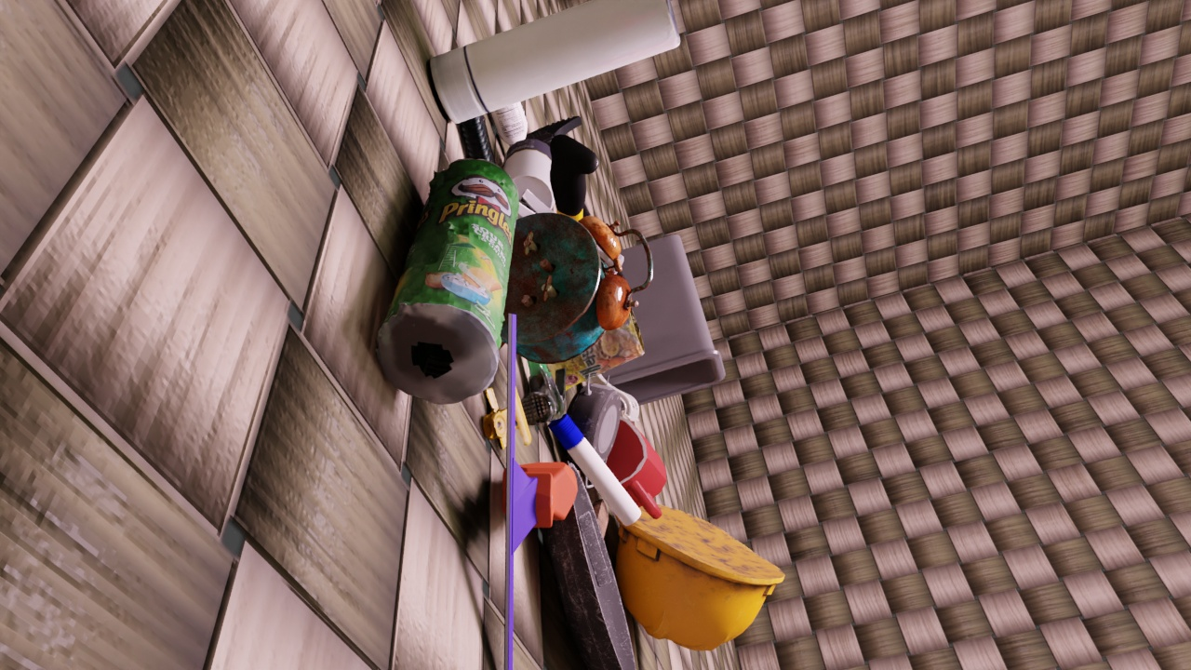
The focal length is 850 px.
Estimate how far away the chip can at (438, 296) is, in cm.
57.5
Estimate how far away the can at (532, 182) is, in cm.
98.3
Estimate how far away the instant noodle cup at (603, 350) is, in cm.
97.5
